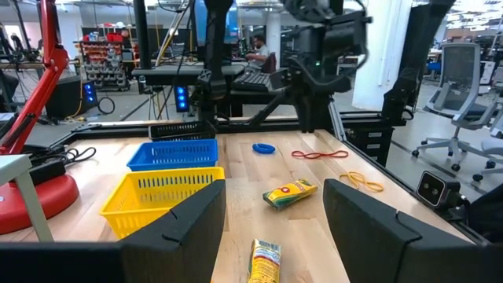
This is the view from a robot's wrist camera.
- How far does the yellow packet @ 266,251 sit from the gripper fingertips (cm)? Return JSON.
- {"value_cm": 20}
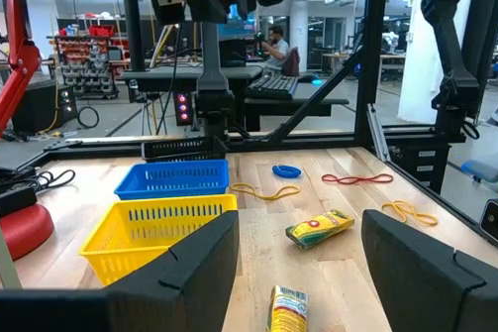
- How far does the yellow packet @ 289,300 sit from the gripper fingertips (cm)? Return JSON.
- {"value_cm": 20}
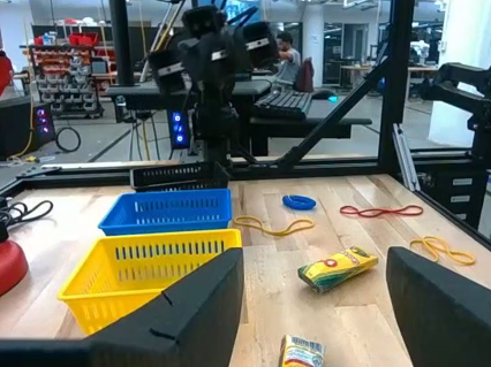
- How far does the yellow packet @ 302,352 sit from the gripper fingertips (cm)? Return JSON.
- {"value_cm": 20}
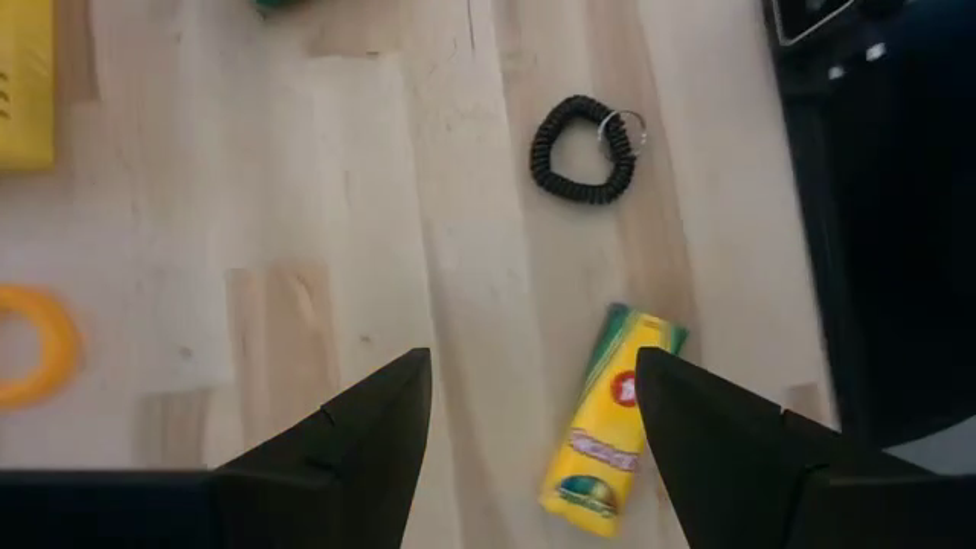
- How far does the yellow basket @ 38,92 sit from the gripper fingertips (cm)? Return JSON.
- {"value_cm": 24}
